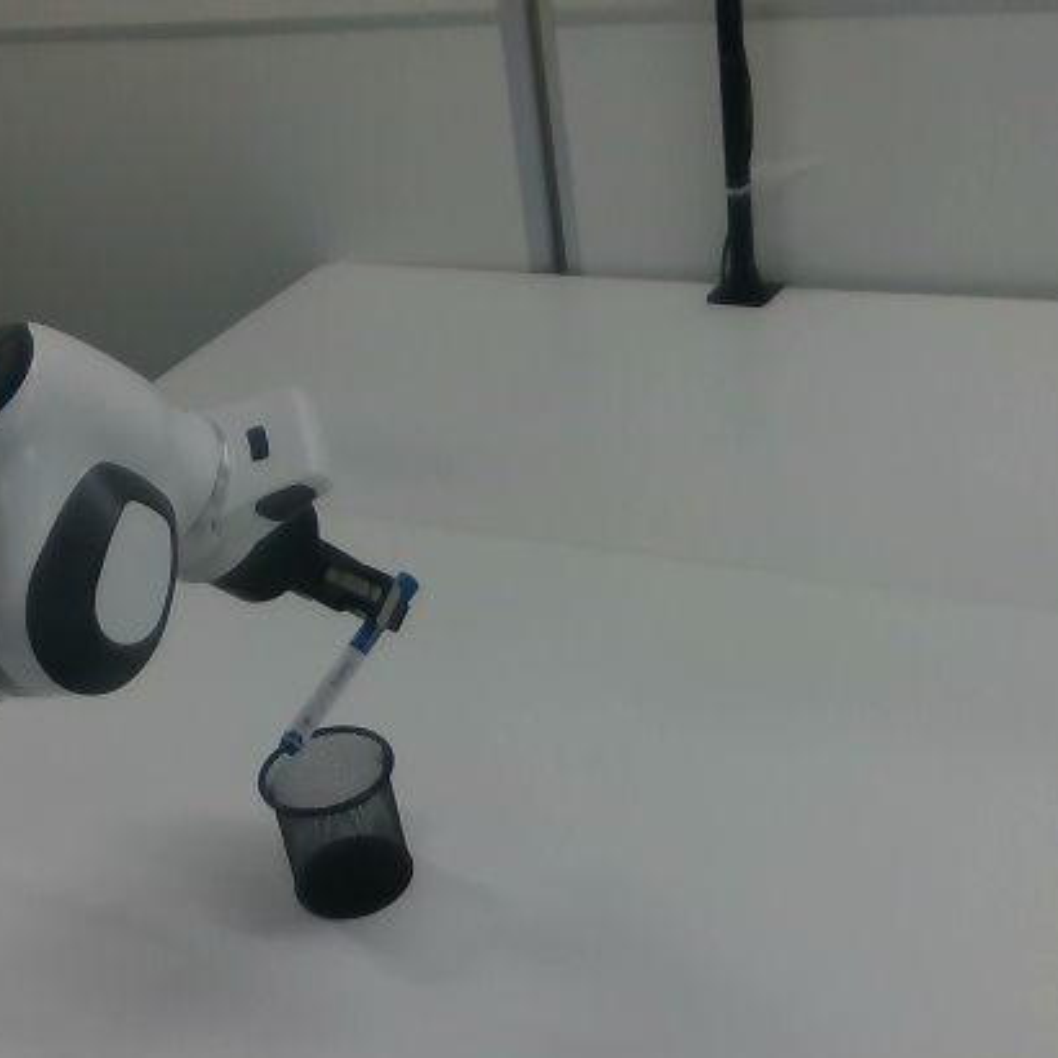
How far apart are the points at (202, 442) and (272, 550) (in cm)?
8.6
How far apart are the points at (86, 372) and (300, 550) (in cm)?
18.6
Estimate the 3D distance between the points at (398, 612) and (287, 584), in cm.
12.4
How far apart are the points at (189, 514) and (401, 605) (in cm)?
22.0
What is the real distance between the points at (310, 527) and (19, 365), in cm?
22.1
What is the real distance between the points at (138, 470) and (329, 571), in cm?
17.1
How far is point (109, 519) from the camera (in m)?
0.755
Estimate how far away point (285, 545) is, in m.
0.899
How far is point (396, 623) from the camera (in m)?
1.024
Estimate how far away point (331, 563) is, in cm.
93.6
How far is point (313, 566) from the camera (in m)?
0.923
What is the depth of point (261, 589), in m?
0.914
